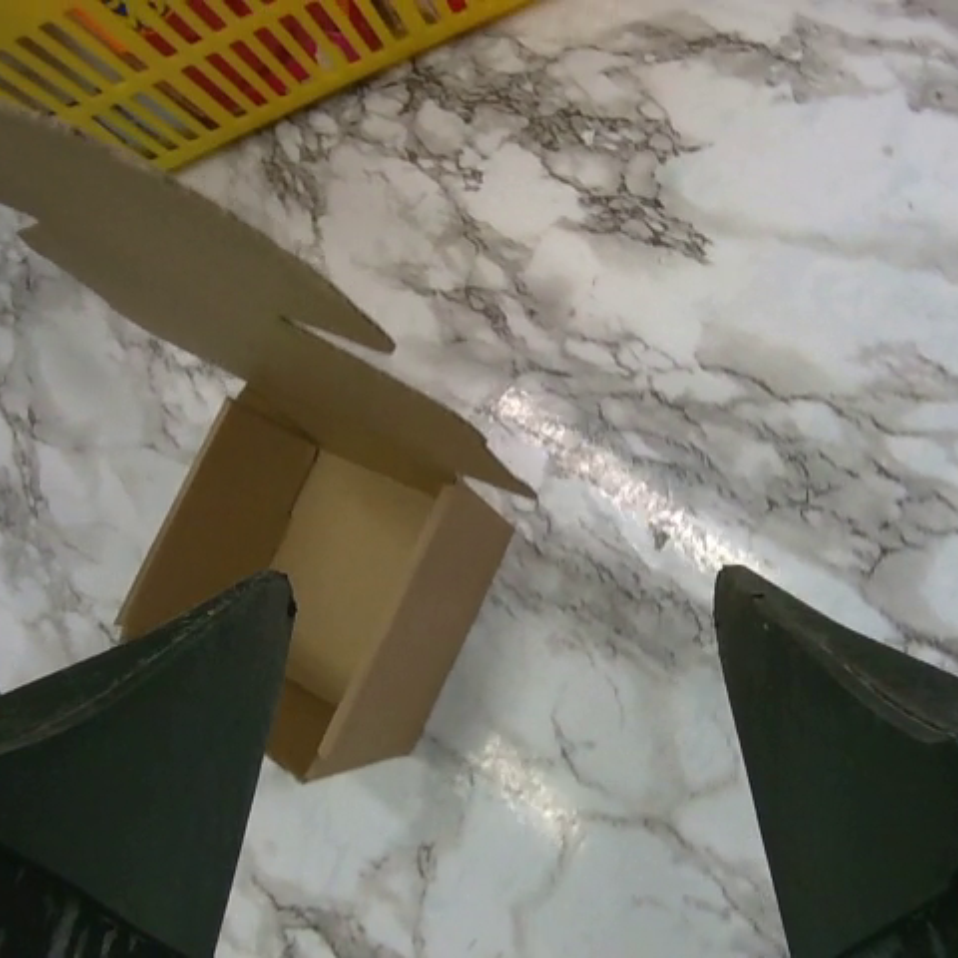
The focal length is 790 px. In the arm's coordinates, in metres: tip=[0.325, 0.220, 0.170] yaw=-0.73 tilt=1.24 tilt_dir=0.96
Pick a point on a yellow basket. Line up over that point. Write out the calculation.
Yellow basket: at (162, 78)
Spot straight below the gripper: (654, 671)
Offset right in the image ~ -0.214 m
Offset up in the image ~ 0.292 m
Image right, in the arm's axes = (cos(yaw), sin(yaw)) = (cos(-0.73), sin(-0.73)) = (0.745, -0.667)
Image up, in the arm's axes = (-sin(yaw), cos(yaw)) = (0.667, 0.745)
Move = offset right * image right + offset up * image up = -0.214 * (0.745, -0.667) + 0.292 * (0.667, 0.745) = (0.035, 0.360) m
Target = tip + move = (0.325, 0.220) + (0.035, 0.360) = (0.360, 0.580) m
Length of the move = sqrt(0.035**2 + 0.360**2) = 0.362 m
Lined up to begin with (within 0.02 m)? 0.362 >= 0.02, so no
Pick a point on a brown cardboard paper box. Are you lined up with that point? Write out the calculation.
Brown cardboard paper box: at (328, 474)
Spot straight below the gripper: (654, 671)
Offset right in the image ~ -0.145 m
Offset up in the image ~ 0.096 m
Image right, in the arm's axes = (cos(yaw), sin(yaw)) = (cos(-0.73), sin(-0.73)) = (0.745, -0.667)
Image up, in the arm's axes = (-sin(yaw), cos(yaw)) = (0.667, 0.745)
Move = offset right * image right + offset up * image up = -0.145 * (0.745, -0.667) + 0.096 * (0.667, 0.745) = (-0.044, 0.168) m
Target = tip + move = (0.325, 0.220) + (-0.044, 0.168) = (0.281, 0.388) m
Length of the move = sqrt((-0.044)**2 + 0.168**2) = 0.174 m
Lined up (within 0.02 m)? 0.174 >= 0.02, so no
